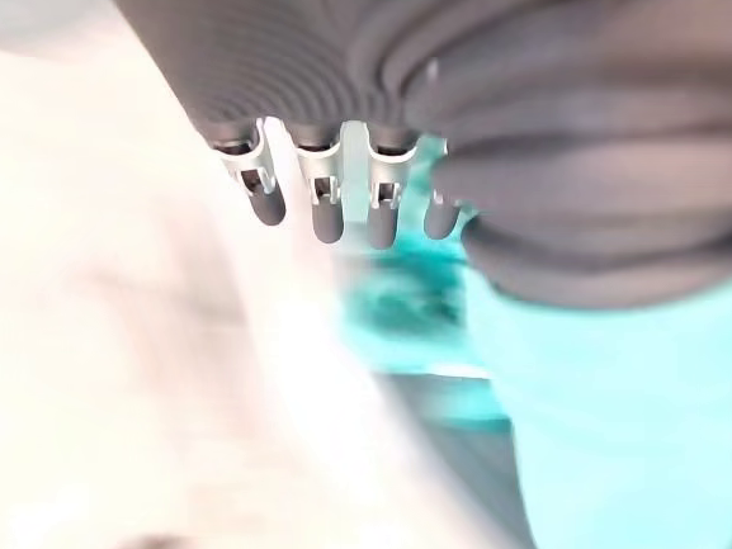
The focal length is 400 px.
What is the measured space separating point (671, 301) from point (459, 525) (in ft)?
0.576

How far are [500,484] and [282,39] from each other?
201 millimetres

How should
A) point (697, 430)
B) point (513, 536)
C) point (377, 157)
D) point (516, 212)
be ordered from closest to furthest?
1. point (516, 212)
2. point (697, 430)
3. point (377, 157)
4. point (513, 536)

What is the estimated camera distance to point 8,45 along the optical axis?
0.240 meters

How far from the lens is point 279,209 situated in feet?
0.527

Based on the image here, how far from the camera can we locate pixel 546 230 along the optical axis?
0.069 metres

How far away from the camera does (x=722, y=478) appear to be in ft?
0.321

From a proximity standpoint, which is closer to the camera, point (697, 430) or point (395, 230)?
point (697, 430)

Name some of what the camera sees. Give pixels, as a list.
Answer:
- teal cloth (614, 434)

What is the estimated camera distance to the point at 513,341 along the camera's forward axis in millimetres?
98

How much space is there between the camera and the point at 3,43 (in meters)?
0.239

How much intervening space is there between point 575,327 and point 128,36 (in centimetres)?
28.7

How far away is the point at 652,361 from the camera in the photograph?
0.272 feet

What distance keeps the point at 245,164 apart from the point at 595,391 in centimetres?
11.4

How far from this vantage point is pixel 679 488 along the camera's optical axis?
0.103m

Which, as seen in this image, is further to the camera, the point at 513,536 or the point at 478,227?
the point at 513,536

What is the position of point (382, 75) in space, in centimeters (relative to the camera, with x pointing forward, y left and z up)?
(7.2, -0.3, 3.4)

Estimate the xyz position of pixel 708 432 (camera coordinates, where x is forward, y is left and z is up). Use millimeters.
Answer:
(90, -80, -37)
